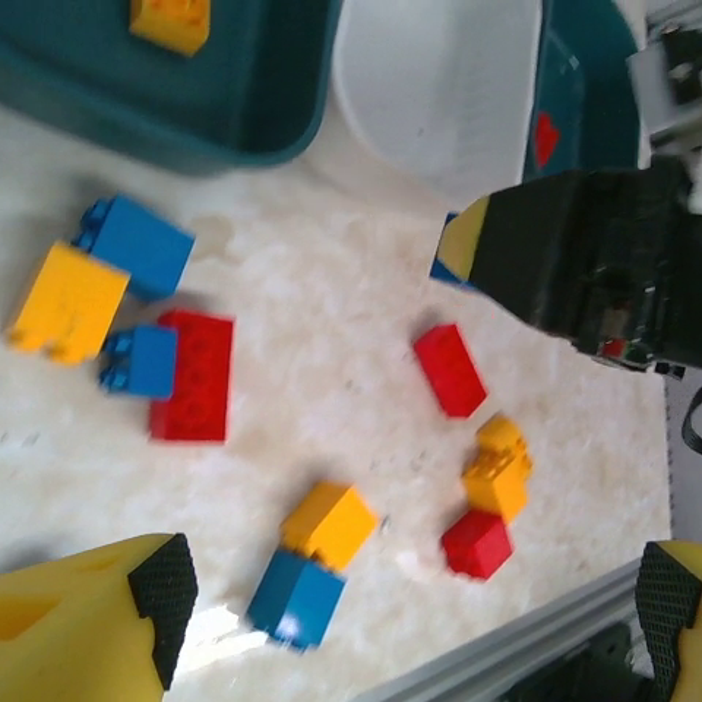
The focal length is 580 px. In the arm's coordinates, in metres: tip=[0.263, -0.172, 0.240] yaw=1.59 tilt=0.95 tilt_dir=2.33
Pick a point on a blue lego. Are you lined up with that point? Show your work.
Blue lego: pixel (120, 233)
Where the gripper would land if lowered straight down: (45, 477)
Offset right in the image ~ 0.012 m
Offset up in the image ~ 0.106 m
Image right, in the arm's axes = (cos(yaw), sin(yaw)) = (cos(1.59), sin(1.59)) = (-0.019, 1.000)
Image up, in the arm's axes = (-sin(yaw), cos(yaw)) = (-1.000, -0.019)
Move = offset right * image right + offset up * image up = 0.012 * (-0.019, 1.000) + 0.106 * (-1.000, -0.019) = (-0.106, 0.010) m
Goal = tip + move = (0.263, -0.172) + (-0.106, 0.010) = (0.157, -0.162) m
Length of the move = sqrt((-0.106)**2 + 0.010**2) = 0.106 m
Lined up (within 0.02 m)? 0.106 >= 0.02, so no
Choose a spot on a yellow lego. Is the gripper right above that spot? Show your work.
Yellow lego: pixel (65, 315)
Where the gripper would land if lowered straight down: (45, 477)
Offset right in the image ~ -0.006 m, ignoring height (the point only appears right of the landing spot because of the viewpoint)
Offset up in the image ~ 0.067 m
Image right, in the arm's axes = (cos(yaw), sin(yaw)) = (cos(1.59), sin(1.59)) = (-0.019, 1.000)
Image up, in the arm's axes = (-sin(yaw), cos(yaw)) = (-1.000, -0.019)
Move = offset right * image right + offset up * image up = -0.006 * (-0.019, 1.000) + 0.067 * (-1.000, -0.019) = (-0.067, -0.007) m
Goal = tip + move = (0.263, -0.172) + (-0.067, -0.007) = (0.196, -0.179) m
Length of the move = sqrt((-0.067)**2 + (-0.007)**2) = 0.067 m
Lined up (within 0.02 m)? 0.067 >= 0.02, so no
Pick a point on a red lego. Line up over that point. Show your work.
Red lego: pixel (192, 416)
Where the gripper would land if lowered straight down: (45, 477)
Offset right in the image ~ 0.054 m
Offset up in the image ~ 0.028 m
Image right, in the arm's axes = (cos(yaw), sin(yaw)) = (cos(1.59), sin(1.59)) = (-0.019, 1.000)
Image up, in the arm's axes = (-sin(yaw), cos(yaw)) = (-1.000, -0.019)
Move = offset right * image right + offset up * image up = 0.054 * (-0.019, 1.000) + 0.028 * (-1.000, -0.019) = (-0.029, 0.053) m
Goal = tip + move = (0.263, -0.172) + (-0.029, 0.053) = (0.234, -0.119) m
Length of the move = sqrt((-0.029)**2 + 0.053**2) = 0.060 m
Lined up before moving (within 0.02 m)? 0.060 >= 0.02, so no
